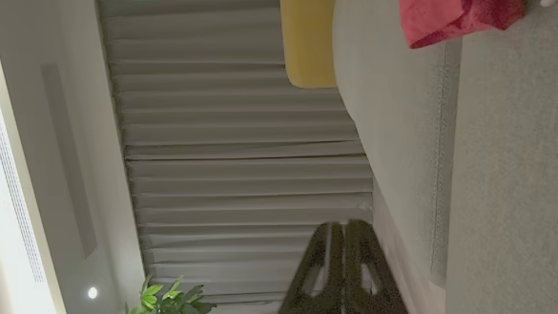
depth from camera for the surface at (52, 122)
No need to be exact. Close to 12 ft.
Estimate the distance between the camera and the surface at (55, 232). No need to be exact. The depth is 12 ft.
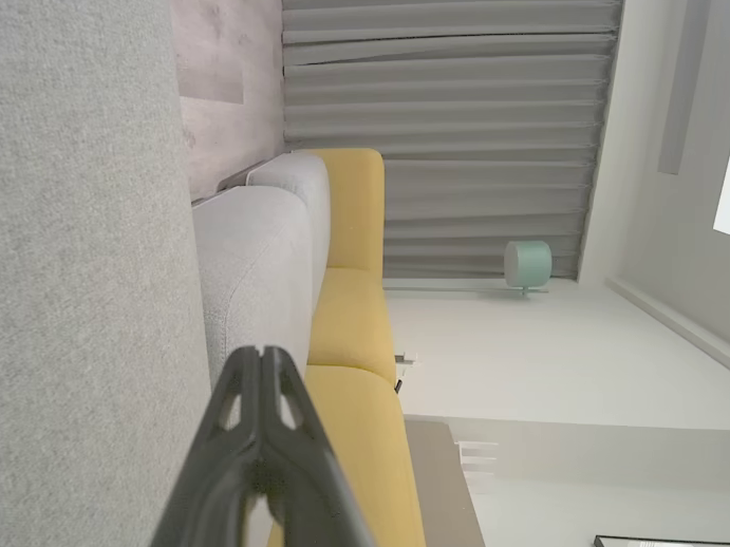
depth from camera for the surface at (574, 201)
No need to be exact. Close to 13 ft.
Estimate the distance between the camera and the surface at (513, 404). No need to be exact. The depth is 7 ft.
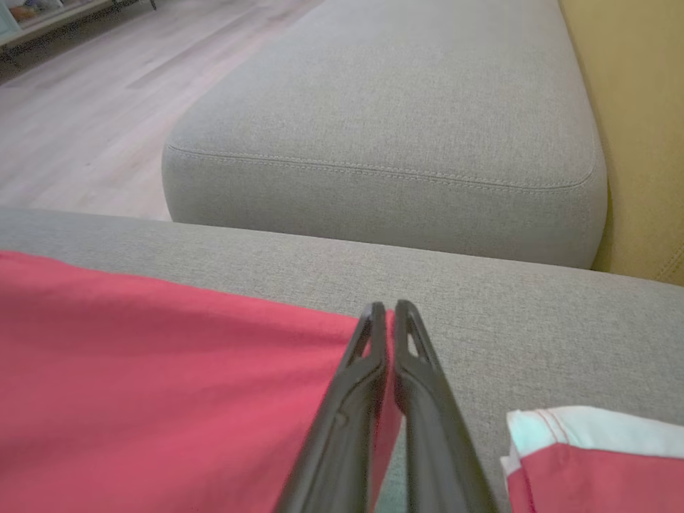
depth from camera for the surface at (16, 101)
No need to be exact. Close to 5 ft.
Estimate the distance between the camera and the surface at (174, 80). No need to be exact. The depth is 5 ft.
